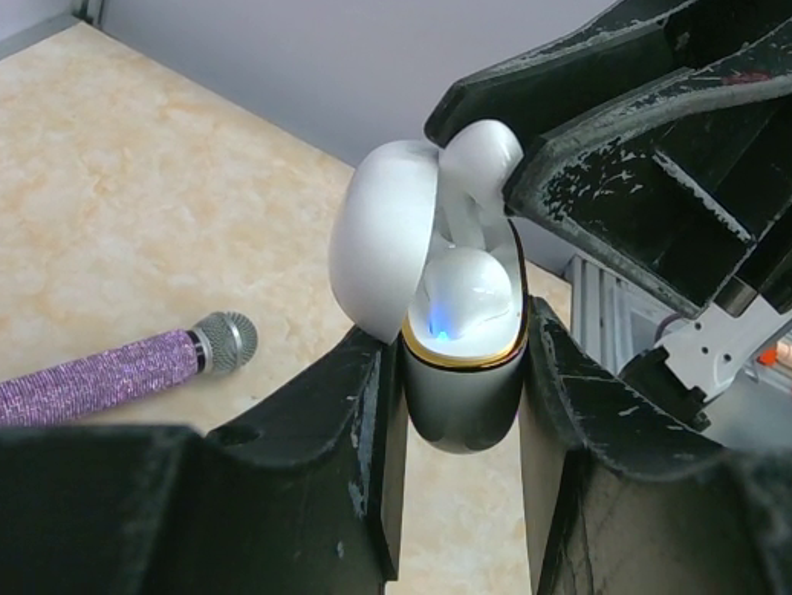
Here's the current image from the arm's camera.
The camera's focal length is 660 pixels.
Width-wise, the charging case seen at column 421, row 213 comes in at 1.3 in.
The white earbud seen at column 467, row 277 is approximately 0.6 in in width.
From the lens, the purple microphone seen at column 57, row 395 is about 17.3 in away.
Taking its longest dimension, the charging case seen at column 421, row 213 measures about 2.2 in.
